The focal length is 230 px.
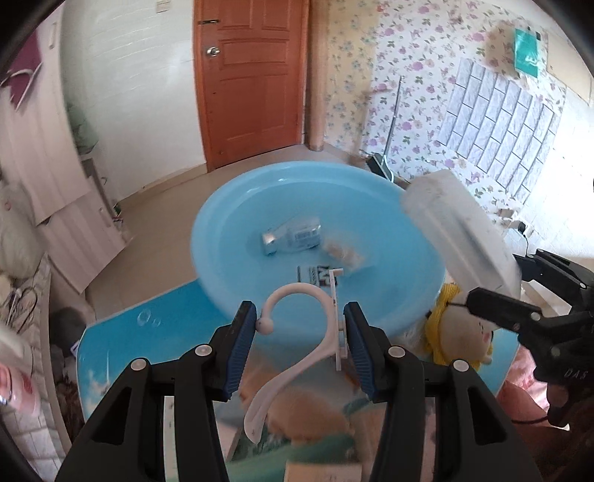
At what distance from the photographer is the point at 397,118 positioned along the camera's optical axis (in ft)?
3.950

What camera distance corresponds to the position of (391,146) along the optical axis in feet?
4.437

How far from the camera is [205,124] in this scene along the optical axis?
1277 mm

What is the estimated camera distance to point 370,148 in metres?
1.492

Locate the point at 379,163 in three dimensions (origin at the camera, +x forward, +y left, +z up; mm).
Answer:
(1314, -513, 539)

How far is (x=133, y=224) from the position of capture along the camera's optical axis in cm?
112.9

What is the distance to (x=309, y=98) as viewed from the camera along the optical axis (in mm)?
1556

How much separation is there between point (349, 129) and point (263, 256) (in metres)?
1.625

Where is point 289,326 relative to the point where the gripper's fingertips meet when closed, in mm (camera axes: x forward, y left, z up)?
(10, 5, -16)

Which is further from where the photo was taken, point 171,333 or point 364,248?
point 364,248

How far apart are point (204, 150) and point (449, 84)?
1639 mm

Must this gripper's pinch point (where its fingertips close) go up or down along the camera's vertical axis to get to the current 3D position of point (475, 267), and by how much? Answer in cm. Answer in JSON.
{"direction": "up", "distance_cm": 2.4}

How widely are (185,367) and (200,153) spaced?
165.4 cm

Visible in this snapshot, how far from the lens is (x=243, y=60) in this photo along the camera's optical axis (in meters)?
1.106

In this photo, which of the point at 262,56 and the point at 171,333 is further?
the point at 262,56

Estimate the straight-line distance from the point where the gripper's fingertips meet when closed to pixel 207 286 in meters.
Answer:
0.072

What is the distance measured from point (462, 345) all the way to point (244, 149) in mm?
1777

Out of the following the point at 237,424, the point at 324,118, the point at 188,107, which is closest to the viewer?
the point at 237,424

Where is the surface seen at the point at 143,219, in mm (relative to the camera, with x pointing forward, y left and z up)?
(1161, 949, 176)

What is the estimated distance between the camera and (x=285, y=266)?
0.958ft

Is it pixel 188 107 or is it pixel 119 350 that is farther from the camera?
pixel 188 107

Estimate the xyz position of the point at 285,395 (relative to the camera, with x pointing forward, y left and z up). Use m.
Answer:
(0.151, 0.010, -0.114)

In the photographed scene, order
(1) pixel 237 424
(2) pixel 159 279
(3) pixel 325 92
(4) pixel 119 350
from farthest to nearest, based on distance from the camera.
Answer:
1. (3) pixel 325 92
2. (2) pixel 159 279
3. (4) pixel 119 350
4. (1) pixel 237 424

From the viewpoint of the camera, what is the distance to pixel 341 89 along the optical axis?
54.67 inches

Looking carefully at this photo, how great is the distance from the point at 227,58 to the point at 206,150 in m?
0.683

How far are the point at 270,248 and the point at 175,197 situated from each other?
4.337 feet

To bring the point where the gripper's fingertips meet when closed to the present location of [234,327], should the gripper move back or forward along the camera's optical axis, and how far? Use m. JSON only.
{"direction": "back", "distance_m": 0.037}
